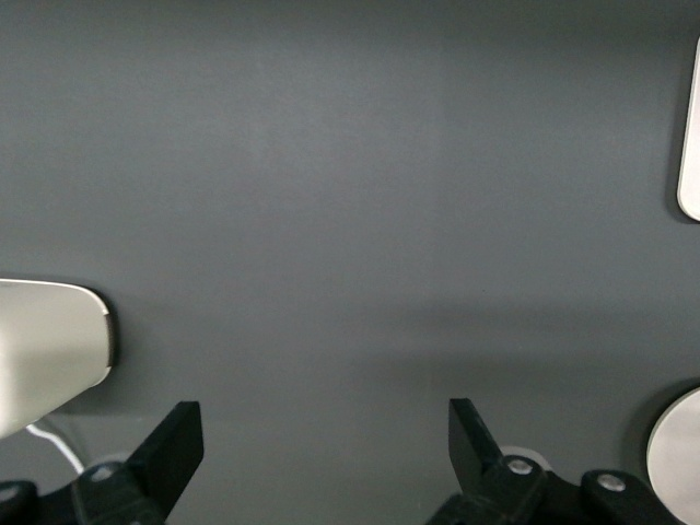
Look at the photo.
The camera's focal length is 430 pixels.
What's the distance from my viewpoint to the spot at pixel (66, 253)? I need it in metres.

0.53 m

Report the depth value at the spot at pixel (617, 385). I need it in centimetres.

51 cm

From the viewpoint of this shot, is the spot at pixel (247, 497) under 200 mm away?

No

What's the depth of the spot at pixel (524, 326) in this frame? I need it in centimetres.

51 cm

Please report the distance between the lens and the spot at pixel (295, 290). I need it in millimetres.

519 mm

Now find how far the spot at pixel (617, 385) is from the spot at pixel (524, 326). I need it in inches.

5 in

